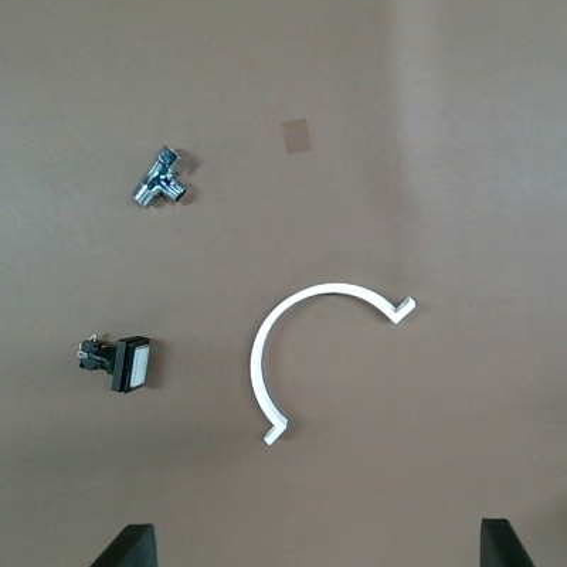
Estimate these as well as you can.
Before approaching the white curved strip at (260, 353), how far must I move horizontally and vertically to be lined up? Tell me briefly.

Roughly 8.3 cm to the left and 0.2 cm up.

How far back from the lens is the black switch at (124, 363)? Tell me briefly.

The black switch at (124, 363) sits about 50.8 cm away.

The black switch at (124, 363): left or right of the hand? Tell me briefly.

My answer: left.

What distance along the pointing axis separates the jaws from the white curved strip at (260, 353)? Tell me briefly.

Something like 37.1 cm.

